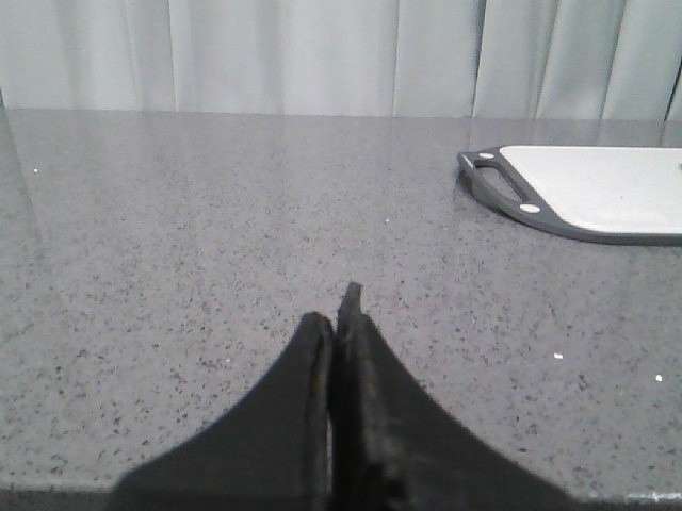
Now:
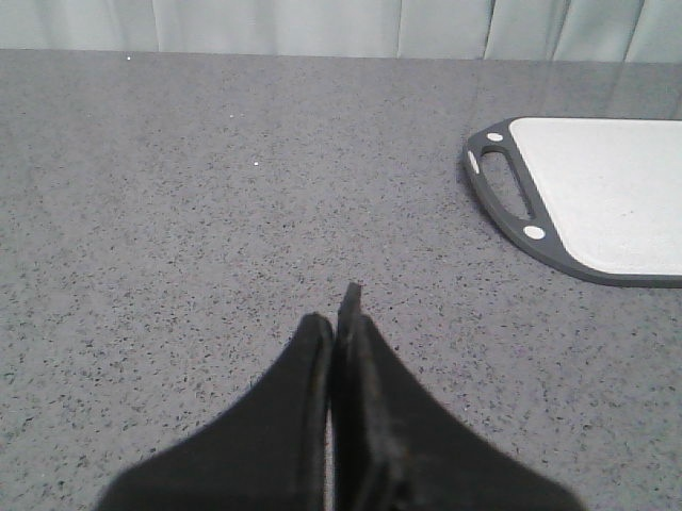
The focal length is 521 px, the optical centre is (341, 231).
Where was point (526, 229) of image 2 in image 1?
[522, 206]
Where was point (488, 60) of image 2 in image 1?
[476, 118]
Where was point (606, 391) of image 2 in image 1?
[614, 308]
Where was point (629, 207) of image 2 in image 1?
[618, 195]
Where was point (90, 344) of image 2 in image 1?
[92, 276]
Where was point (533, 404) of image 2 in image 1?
[540, 316]
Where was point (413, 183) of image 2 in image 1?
[411, 184]
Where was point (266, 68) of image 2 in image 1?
[273, 122]
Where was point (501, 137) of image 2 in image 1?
[492, 156]
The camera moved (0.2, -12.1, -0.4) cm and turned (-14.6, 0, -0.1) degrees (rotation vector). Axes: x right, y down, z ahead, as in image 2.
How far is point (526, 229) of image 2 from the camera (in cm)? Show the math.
Match in image 1: (522, 206)
Lens distortion: small
With the camera's turn undone = (522, 206) rotated by (14.6, 0, 0.1) degrees = (531, 69)
Parallax in y = 69 - 229 = -160 px
Pixels from centre = 69 - 231 = -162 px
Depth = (focal length * move down - pixels from centre * move ahead) / parallax = (521 * (-12.1) - (-162) * (-0.4)) / (-160) = (-6304.1 - 64.8) / (-160) = -6368.9 / (-160) = 39.8 cm
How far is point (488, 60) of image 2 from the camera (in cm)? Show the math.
Match in image 1: (476, 118)
Lens distortion: small
With the camera's turn undone = (476, 118) rotated by (14.6, 0, 0.1) degrees = (489, -32)
Parallax in y = -32 - 60 = -92 px
Pixels from centre = -32 - 231 = -263 px
Depth = (focal length * move down - pixels from centre * move ahead) / parallax = (521 * (-12.1) - (-263) * (-0.4)) / (-92) = (-6304.1 - 105.2) / (-92) = -6409.3 / (-92) = 69.7 cm
